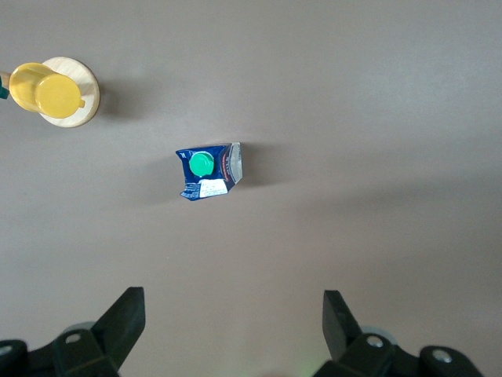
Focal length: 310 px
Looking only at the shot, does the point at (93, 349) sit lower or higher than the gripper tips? lower
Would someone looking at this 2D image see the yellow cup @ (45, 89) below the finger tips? no
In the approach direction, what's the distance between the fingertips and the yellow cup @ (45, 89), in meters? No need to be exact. 0.29 m
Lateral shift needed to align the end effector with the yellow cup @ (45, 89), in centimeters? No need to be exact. 29 cm to the left
